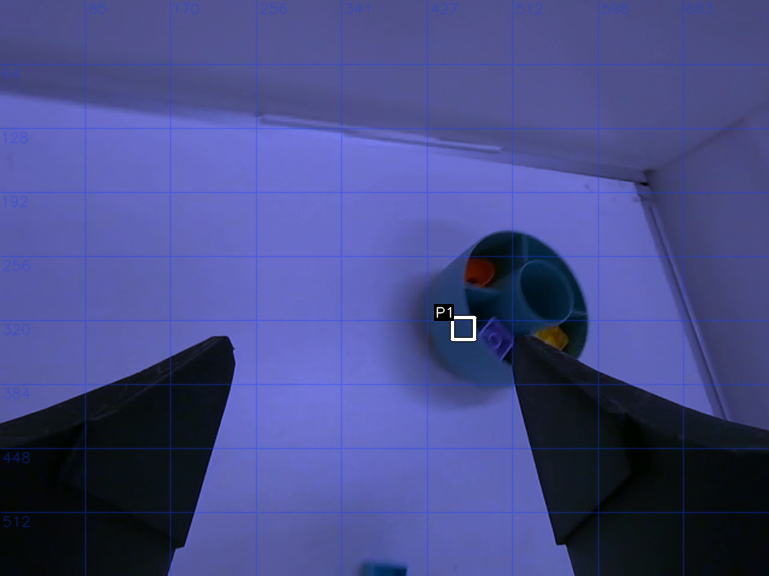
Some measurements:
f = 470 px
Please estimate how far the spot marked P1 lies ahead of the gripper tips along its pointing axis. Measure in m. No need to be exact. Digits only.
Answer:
0.16
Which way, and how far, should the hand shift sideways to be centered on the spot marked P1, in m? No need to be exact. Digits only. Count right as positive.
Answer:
0.07
